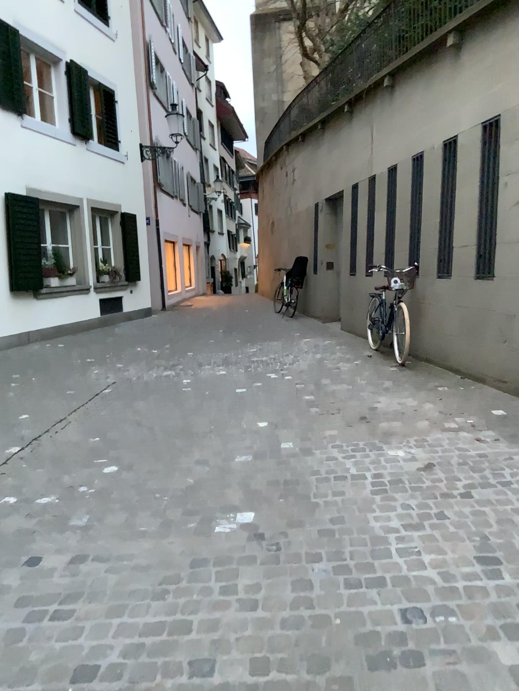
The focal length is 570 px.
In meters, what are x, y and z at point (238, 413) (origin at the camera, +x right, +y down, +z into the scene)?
(-0.17, 0.62, 4.76)

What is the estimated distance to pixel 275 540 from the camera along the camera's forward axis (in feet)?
8.57

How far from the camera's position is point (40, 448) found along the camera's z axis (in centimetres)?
415

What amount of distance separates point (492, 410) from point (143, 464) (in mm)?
2520

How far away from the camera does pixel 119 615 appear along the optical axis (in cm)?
213

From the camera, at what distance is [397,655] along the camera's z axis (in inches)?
72.2

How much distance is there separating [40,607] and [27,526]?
0.79 metres

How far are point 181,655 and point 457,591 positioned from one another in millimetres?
1023

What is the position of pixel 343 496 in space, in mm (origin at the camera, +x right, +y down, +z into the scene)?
(447, 836, 3023)

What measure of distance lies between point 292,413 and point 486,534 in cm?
226

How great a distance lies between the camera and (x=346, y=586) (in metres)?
2.21

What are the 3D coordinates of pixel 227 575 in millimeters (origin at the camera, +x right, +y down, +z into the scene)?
(-128, 971, 2350)

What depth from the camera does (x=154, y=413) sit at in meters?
4.92

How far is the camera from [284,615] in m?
2.06

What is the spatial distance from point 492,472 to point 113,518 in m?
2.05

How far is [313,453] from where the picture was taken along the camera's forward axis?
3703 mm

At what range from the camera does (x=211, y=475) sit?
345cm
